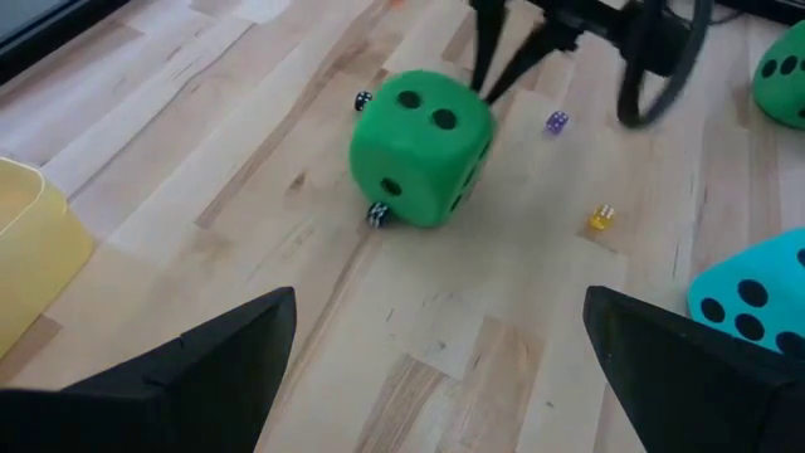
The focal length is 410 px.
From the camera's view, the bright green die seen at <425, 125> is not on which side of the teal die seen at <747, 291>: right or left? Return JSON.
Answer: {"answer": "right"}
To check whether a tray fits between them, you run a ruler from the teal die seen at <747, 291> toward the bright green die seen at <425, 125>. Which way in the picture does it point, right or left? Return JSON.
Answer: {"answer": "left"}
